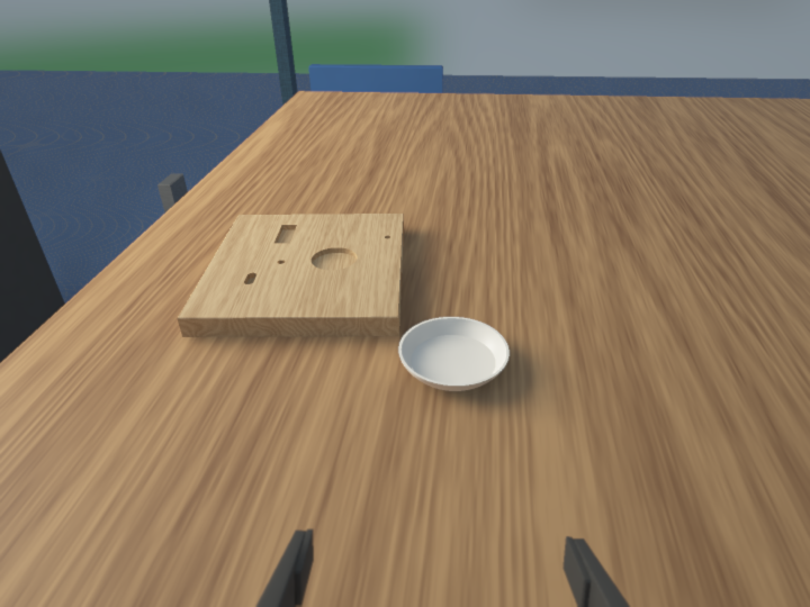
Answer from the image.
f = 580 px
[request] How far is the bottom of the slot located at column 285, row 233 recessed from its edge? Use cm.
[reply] 0.5
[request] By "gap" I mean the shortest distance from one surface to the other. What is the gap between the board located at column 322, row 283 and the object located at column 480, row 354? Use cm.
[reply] 1.1
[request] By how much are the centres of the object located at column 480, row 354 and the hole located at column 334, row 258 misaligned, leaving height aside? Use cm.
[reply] 13.6
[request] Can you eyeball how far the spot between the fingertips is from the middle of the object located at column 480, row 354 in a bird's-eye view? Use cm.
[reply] 17.9
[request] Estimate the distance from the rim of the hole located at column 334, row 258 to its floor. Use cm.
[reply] 0.5
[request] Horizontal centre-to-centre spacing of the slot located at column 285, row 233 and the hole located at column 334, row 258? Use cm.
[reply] 6.1
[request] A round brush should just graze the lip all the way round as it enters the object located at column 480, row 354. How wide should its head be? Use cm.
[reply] 6.4
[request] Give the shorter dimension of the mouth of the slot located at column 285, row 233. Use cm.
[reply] 1.3
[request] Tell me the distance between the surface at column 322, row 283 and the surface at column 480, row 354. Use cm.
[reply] 12.5
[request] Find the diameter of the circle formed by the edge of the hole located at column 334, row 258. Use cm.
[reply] 3.5
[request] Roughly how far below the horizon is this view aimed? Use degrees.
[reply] 34
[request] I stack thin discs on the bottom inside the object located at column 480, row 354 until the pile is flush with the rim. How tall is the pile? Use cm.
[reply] 0.9
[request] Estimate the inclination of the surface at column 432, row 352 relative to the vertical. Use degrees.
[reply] 90
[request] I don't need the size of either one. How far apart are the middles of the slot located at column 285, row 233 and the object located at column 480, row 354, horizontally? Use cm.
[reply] 19.7
